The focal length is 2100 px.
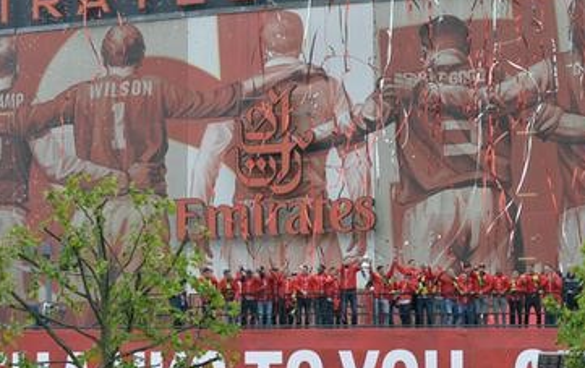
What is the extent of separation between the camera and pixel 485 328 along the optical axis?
149ft

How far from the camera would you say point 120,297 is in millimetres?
41414

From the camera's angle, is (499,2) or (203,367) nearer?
(203,367)

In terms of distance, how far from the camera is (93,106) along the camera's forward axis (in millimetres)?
62185

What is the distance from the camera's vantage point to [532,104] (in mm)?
56541

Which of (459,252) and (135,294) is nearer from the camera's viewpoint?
(135,294)

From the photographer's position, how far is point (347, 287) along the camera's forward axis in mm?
47717

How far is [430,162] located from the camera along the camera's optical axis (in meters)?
57.1

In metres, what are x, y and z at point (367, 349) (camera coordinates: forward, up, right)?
(45.60, -3.59, 1.62)

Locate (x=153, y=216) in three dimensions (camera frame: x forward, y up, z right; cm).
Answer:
(4144, -64, -273)

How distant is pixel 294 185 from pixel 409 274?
1240 cm

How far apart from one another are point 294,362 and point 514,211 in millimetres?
12088

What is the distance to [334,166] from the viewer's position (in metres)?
58.7

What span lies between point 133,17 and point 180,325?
20721 millimetres

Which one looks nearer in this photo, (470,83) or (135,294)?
(135,294)

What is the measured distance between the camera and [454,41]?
5766cm

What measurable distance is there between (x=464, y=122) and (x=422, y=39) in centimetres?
276

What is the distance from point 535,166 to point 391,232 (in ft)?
14.4

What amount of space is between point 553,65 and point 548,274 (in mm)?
9949

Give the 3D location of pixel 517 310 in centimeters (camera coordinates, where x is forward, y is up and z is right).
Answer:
(4595, -277, 494)

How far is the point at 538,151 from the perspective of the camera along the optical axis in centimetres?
5618
